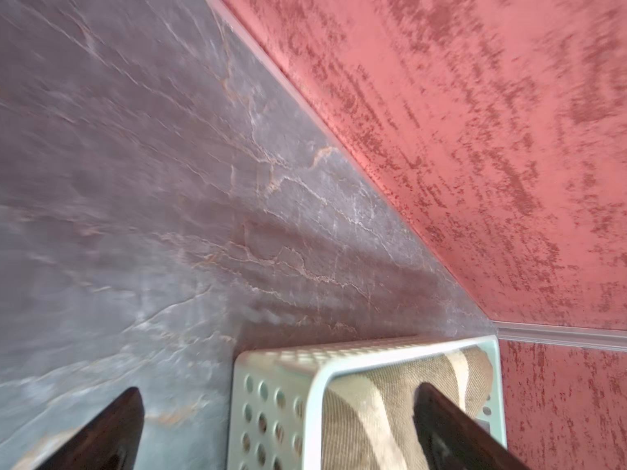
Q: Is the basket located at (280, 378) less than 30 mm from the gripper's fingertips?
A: Nope.
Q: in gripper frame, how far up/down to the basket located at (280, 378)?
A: Down by 35 mm.
